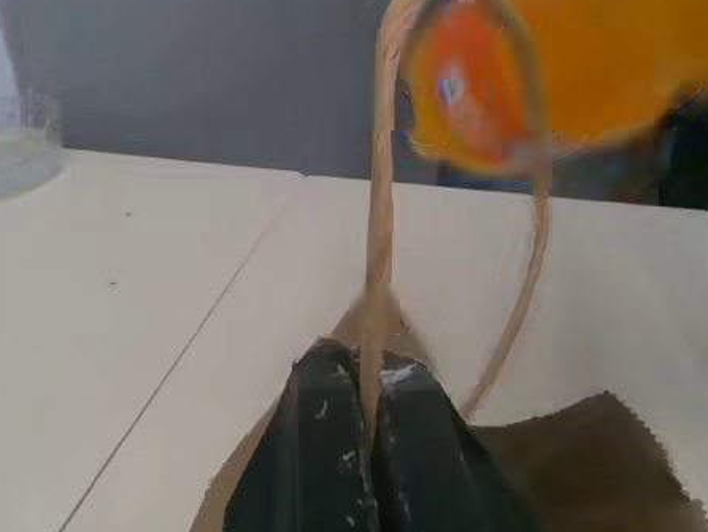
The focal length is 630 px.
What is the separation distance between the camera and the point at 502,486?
6.5 cm

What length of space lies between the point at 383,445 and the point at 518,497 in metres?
0.015

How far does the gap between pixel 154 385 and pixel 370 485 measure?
1.064 ft

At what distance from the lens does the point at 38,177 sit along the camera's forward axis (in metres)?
0.602

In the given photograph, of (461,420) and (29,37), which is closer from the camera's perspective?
(461,420)

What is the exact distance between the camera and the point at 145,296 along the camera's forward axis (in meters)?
0.441

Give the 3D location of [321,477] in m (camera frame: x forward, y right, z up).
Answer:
(0.061, -0.003, -0.021)

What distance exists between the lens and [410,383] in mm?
76

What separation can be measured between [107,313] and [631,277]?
37.5 centimetres

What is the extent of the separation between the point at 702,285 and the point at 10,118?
666 millimetres

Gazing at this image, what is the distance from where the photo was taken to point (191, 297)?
44.1 cm

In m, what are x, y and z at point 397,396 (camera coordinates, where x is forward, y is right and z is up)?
(0.074, 0.005, -0.015)

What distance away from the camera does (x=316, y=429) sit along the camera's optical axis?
67 millimetres

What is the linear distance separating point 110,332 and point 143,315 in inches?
1.05

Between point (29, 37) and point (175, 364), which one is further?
point (29, 37)

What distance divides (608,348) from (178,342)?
0.892 feet

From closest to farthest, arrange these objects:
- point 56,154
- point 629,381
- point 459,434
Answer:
point 459,434, point 629,381, point 56,154

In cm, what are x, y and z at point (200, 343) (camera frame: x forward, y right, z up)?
(39.6, -9.9, -5.0)

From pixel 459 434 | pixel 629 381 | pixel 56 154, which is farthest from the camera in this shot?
pixel 56 154

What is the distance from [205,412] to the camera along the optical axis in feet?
1.125

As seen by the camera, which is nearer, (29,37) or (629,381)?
(629,381)

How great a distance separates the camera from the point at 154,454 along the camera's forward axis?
313 millimetres

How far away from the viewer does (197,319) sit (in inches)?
16.46
